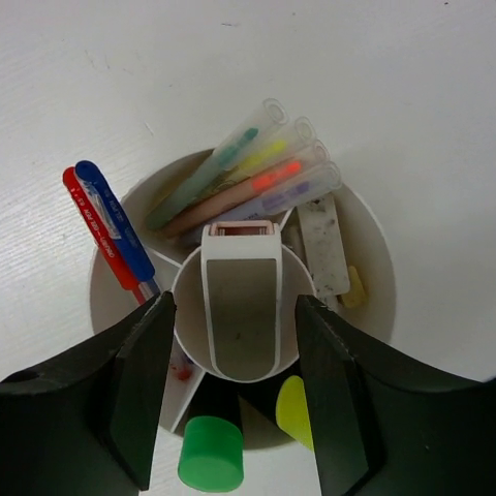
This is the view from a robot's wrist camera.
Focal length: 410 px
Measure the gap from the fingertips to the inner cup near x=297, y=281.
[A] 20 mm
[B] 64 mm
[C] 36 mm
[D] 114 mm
C

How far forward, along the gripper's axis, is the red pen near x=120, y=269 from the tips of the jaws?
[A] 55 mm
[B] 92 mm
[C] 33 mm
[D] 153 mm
C

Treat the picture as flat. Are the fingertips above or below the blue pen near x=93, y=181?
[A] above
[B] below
B

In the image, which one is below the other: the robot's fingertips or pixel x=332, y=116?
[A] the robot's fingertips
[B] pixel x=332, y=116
A

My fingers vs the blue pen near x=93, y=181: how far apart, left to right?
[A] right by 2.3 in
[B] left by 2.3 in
B

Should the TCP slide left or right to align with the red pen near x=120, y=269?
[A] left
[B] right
A

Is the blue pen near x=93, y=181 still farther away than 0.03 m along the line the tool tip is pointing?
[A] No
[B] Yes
B

